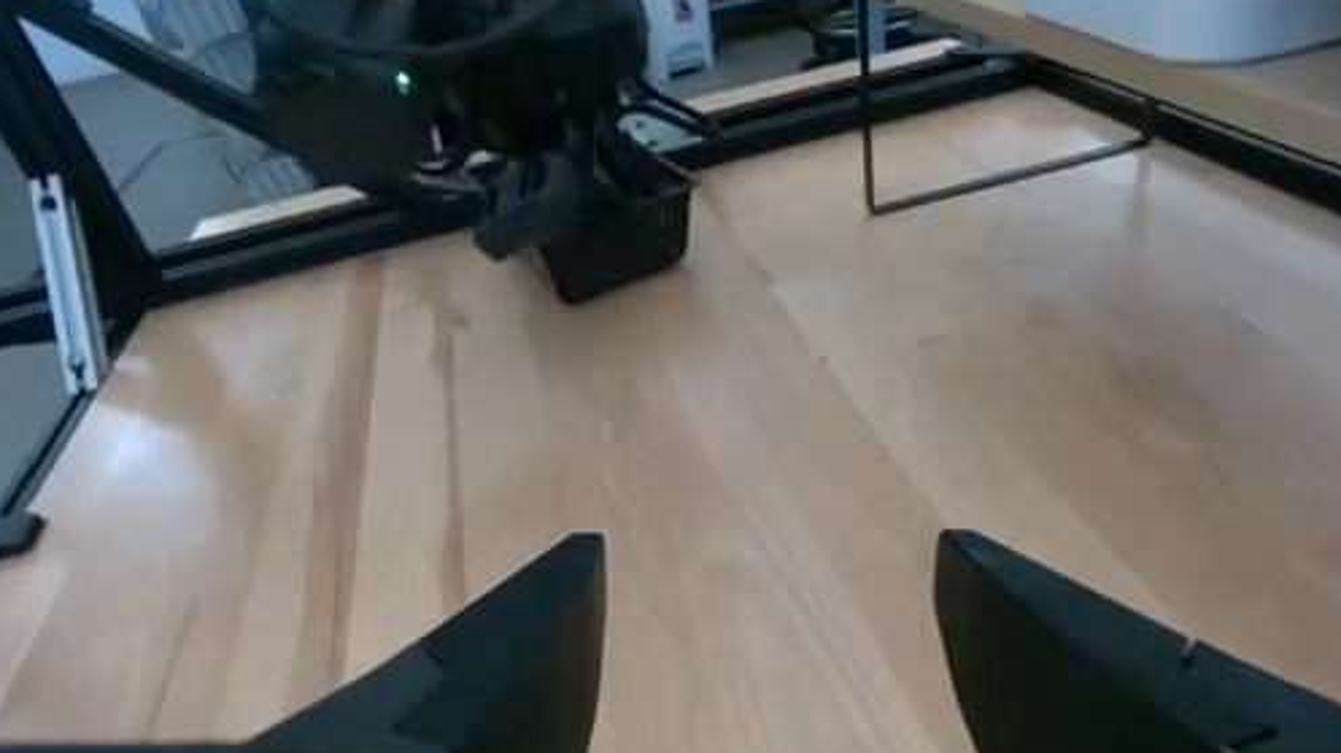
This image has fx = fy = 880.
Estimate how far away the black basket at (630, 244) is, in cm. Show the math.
Physical size ≈ 10.5 cm
Edges: (560, 294), (694, 181)
Size in pixels = √((694 − 560)² + (294 − 181)²) = 175 px
Depth = focal length × physical size ÷ size in pixels = 880 × 10.5 ÷ 175 = 52.8 cm
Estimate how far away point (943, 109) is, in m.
0.69
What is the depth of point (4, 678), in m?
0.35
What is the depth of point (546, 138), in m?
0.42
